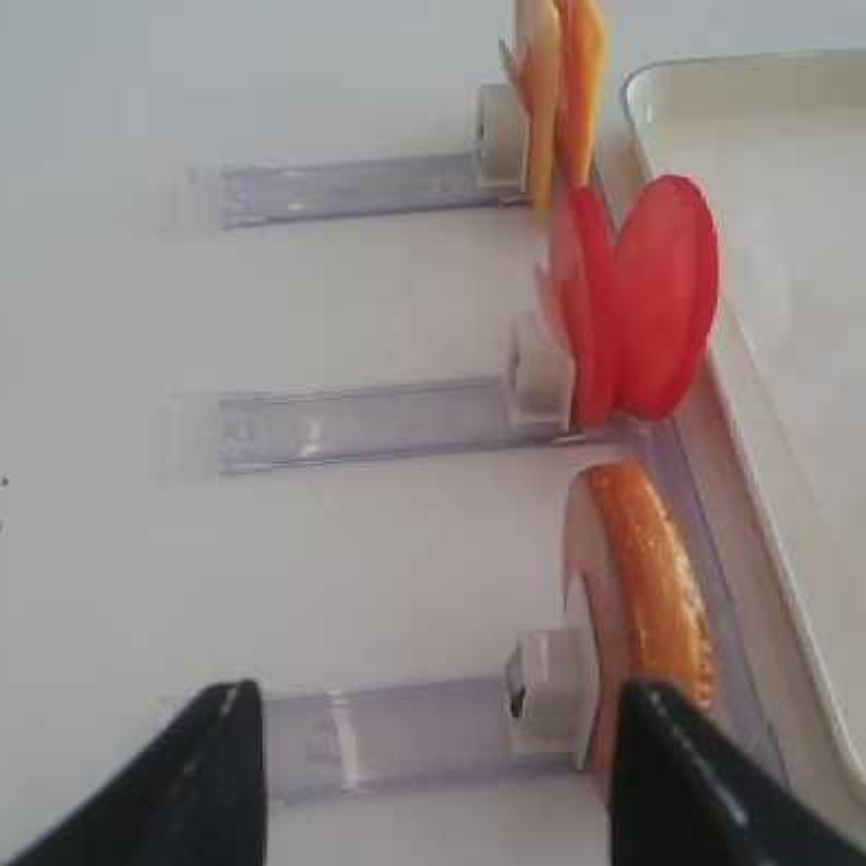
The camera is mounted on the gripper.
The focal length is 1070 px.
- How far left or right should I steer the arm to line up with the red tomato slice at (670,250) in cm?
- 8.0 cm to the right
- How far ahead of the fingertips is the red tomato slice at (670,250), measured along the gripper's pointing direction in cm?
- approx. 25.3 cm
